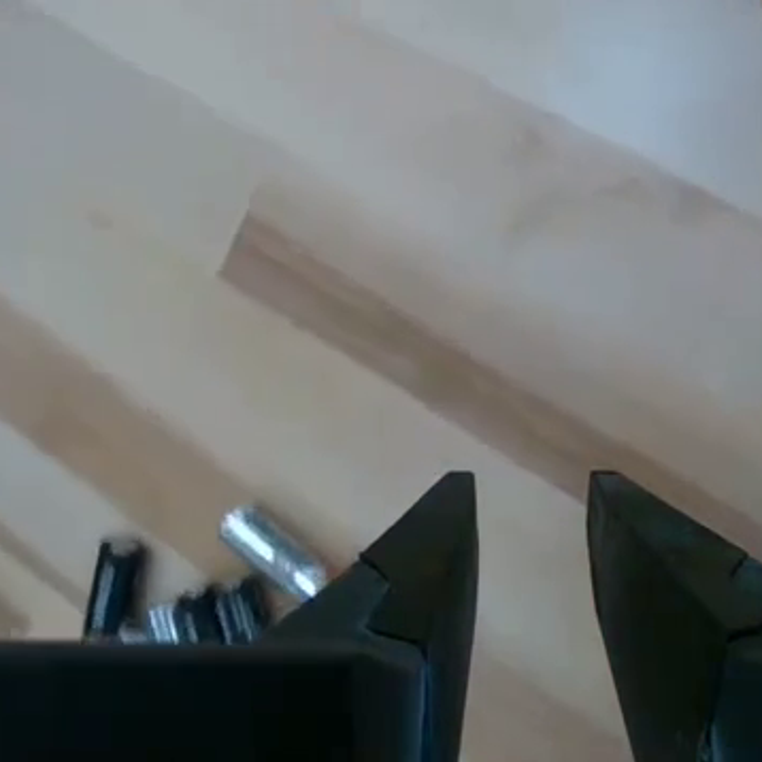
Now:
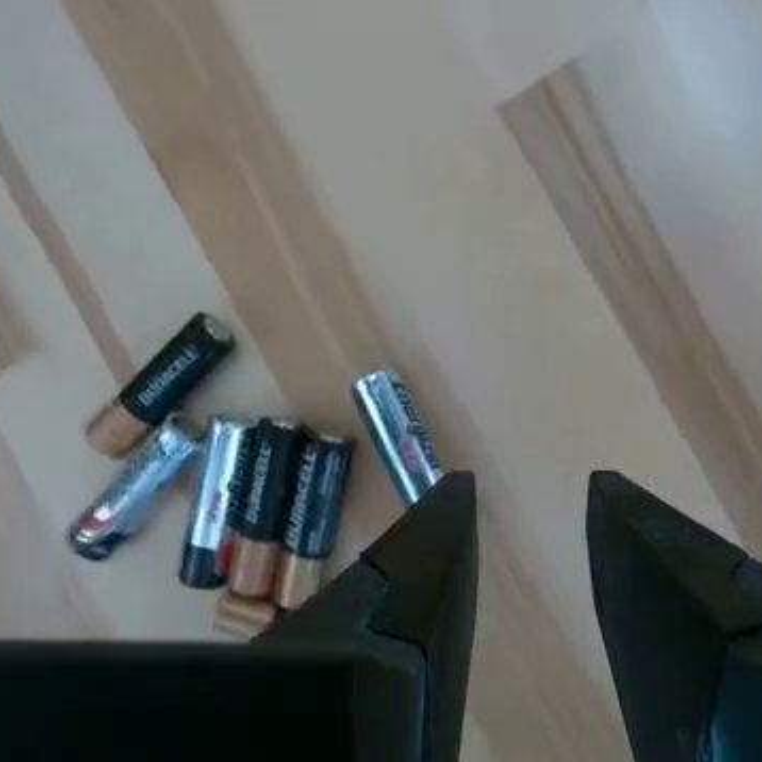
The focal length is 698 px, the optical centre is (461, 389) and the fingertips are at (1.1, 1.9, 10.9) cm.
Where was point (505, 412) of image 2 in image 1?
[345, 492]
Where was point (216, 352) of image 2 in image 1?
[129, 563]
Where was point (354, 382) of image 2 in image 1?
[222, 525]
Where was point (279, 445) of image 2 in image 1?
[199, 608]
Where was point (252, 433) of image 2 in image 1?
[177, 609]
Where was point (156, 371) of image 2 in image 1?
[96, 597]
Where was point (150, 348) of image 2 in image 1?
[88, 580]
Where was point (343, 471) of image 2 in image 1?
[250, 603]
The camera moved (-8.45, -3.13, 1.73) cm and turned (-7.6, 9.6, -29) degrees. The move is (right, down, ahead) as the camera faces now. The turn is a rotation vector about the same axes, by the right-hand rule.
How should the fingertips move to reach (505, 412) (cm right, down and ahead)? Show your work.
Match in image 1: (345, 492)
Lens distortion: small
Without the rotation = (345, 492) rotated by (7.6, -9.6, 29) degrees = (212, 303)
Disparity in x = 212 - 505 = -293 px
Pixels from centre = 212 - 461 = -249 px
Depth = (focal length × move right - pixels from centre × move ahead) / disparity = (698 × (-8.45) - (-249) × 1.73) / (-293) = (-5898.1 - (-430.77)) / (-293) = -5467.33 / (-293) = 18.7 cm
Right of the camera = (x - centre x) × depth / focal length = (505 - 461) × 18.7 / 698 = 1.2 cm
Down from the camera = (y - centre y) × depth / focal length = (412 - 389) × 18.7 / 698 = 0.6 cm
From the fingertips = (right, down, depth) - fingertips = (1.2, 0.6, 18.7) - (1.1, 1.9, 10.9) = (0.1, -1.3, 7.8) cm
Between the fingers? no
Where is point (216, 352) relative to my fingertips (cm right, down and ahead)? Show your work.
Match in image 1: (129, 563)
Lens distortion: small
Without the rotation = (129, 563) rotated by (7.6, -9.6, 29) degrees = (-46, 254)
Disparity in x = -46 - 216 = -262 px
Pixels from centre = -46 - 461 = -507 px
Depth = (focal length × move right - pixels from centre × move ahead) / disparity = (698 × (-8.45) - (-507) × 1.73) / (-262) = (-5898.1 - (-877.11)) / (-262) = -5020.99 / (-262) = 19.2 cm
Right of the camera = (x - centre x) × depth / focal length = (216 - 461) × 19.2 / 698 = -6.7 cm
Down from the camera = (y - centre y) × depth / focal length = (352 - 389) × 19.2 / 698 = -1.0 cm
From the fingertips = (right, down, depth) - fingertips = (-6.7, -1.0, 19.2) - (1.1, 1.9, 10.9) = (-7.8, -2.9, 8.3) cm
Between the fingers? no
